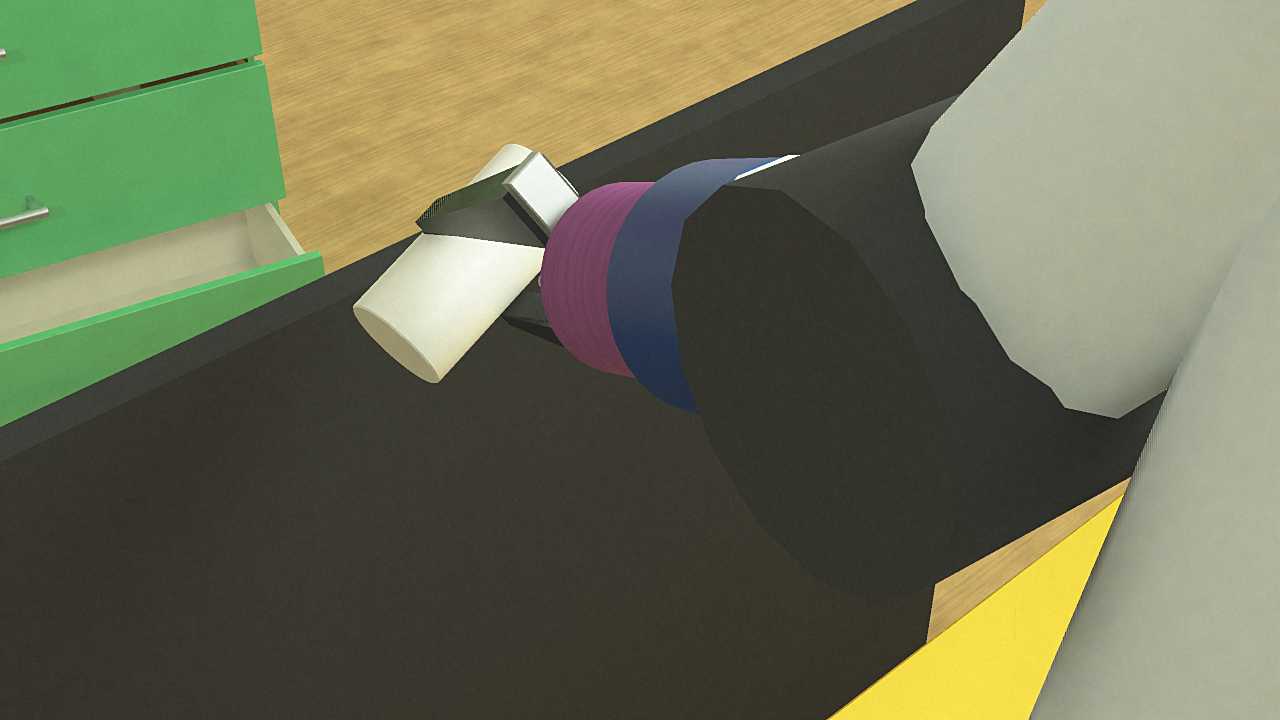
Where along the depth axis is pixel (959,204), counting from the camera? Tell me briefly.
Maybe 31.1 cm.

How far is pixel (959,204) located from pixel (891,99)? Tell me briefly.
Best guess: 67.7 cm.

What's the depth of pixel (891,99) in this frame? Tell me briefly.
It's roughly 97.1 cm from the lens.

